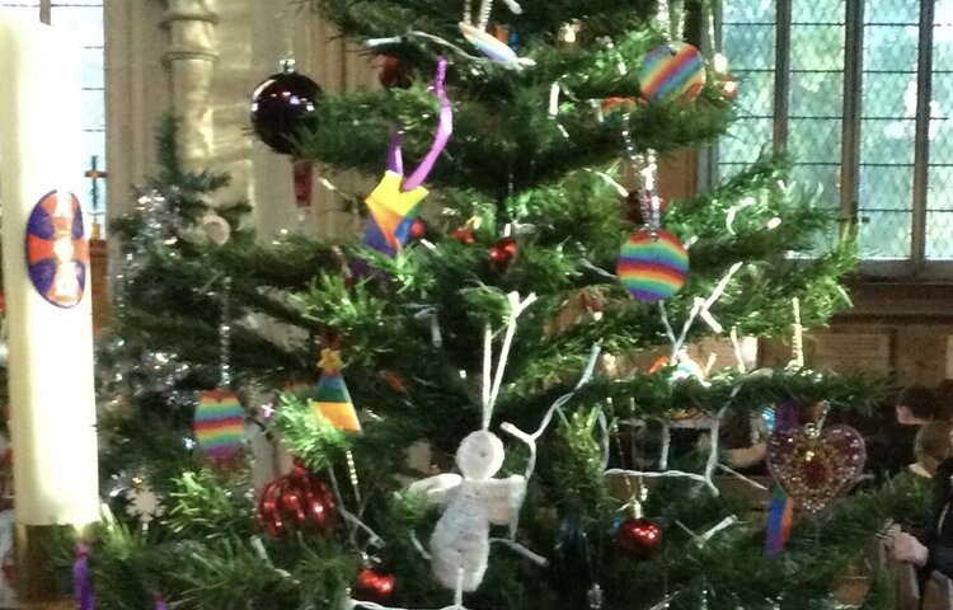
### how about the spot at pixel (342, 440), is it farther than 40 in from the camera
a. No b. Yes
b. Yes

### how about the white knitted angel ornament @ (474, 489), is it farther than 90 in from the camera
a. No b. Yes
a. No

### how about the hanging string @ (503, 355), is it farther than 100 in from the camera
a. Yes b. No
b. No

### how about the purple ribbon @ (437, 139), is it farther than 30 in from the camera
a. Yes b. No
a. Yes

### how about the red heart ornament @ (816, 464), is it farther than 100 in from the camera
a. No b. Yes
a. No

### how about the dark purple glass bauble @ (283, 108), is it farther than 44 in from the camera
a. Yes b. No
a. Yes

